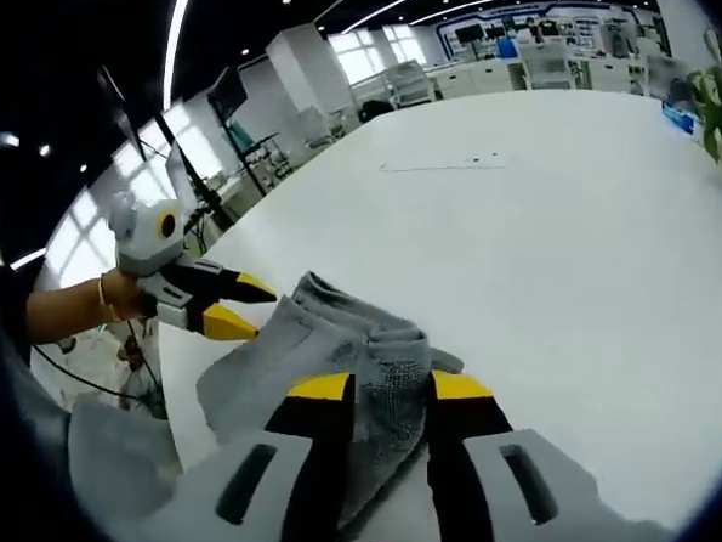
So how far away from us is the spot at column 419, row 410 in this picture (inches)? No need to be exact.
Around 4 inches.
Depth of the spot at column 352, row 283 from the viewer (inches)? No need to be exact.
Its depth is about 11 inches.
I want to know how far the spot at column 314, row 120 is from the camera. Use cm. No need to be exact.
That's 312 centimeters.
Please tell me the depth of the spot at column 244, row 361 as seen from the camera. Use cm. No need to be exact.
Somewhere near 21 centimeters.
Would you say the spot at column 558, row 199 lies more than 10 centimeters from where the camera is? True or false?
True.
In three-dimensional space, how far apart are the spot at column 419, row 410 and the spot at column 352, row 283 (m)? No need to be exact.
0.19 meters
